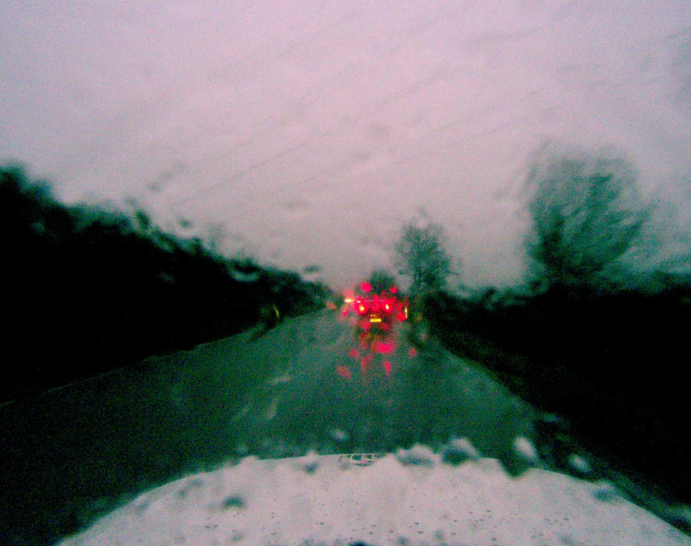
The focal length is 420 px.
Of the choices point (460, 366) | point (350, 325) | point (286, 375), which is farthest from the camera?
point (350, 325)

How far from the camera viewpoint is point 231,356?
11599 millimetres

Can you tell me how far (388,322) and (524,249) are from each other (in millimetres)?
6833

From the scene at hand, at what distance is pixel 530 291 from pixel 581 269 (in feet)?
10.8

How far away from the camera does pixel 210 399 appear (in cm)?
658

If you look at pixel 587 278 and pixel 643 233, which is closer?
pixel 643 233

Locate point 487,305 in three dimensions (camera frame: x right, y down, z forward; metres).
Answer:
(7.65, 1.77, 22.23)

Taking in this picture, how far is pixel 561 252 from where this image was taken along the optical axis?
14.9 meters

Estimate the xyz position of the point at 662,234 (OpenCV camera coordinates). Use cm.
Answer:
(1107, -130, 1417)

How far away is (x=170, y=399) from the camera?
6.47 metres

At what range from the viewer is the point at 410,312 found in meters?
28.8

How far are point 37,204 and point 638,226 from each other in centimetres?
2003

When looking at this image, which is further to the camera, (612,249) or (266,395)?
(612,249)

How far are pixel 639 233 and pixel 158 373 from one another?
14.2 meters

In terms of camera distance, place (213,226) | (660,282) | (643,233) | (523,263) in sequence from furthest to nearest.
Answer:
(213,226) → (523,263) → (643,233) → (660,282)

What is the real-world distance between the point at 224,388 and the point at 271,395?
1.06 metres

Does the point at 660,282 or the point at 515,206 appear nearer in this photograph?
the point at 660,282

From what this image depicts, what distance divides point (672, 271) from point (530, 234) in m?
5.50

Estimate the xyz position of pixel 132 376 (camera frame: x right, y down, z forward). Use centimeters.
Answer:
(-438, 213, 876)

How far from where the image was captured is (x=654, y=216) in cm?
1437

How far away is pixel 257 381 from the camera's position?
794 centimetres

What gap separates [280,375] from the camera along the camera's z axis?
27.4ft

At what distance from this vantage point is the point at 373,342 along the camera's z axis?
18508 mm
